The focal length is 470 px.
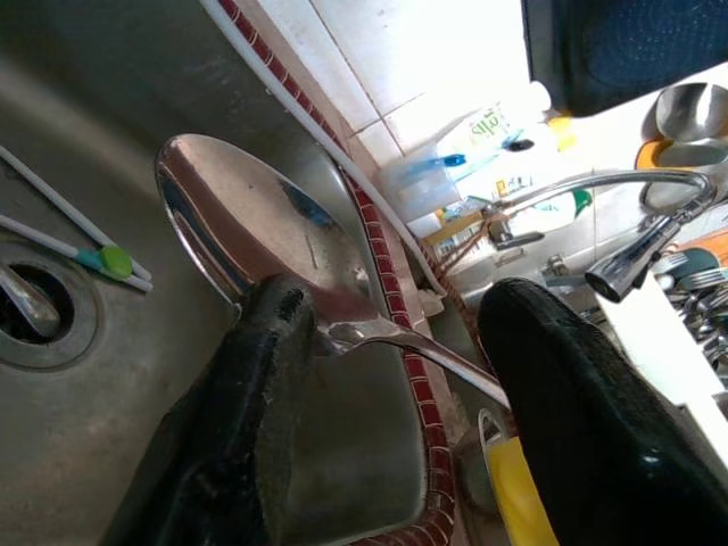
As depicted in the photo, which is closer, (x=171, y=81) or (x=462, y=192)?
(x=171, y=81)

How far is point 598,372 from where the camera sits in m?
0.066

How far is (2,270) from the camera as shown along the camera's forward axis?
25.2 centimetres

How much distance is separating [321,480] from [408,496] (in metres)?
0.081

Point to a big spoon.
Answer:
(257, 228)

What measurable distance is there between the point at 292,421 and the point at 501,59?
1.672 ft

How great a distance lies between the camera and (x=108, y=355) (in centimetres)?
29.4

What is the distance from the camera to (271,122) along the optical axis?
370 mm

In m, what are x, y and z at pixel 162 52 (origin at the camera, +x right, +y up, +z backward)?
(-0.135, 0.147, -0.304)

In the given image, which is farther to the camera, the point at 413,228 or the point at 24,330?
the point at 413,228

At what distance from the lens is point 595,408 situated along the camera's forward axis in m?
0.062

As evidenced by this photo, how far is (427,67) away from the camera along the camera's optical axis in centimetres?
47.3

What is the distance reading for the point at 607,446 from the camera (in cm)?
6.0

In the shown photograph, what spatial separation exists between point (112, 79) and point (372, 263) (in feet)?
0.780

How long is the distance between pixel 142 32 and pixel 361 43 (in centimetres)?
20.7

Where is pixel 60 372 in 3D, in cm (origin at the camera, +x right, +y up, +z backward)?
(-17.6, -5.8, -26.4)

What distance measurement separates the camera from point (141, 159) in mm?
362

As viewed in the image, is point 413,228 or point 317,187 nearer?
point 317,187
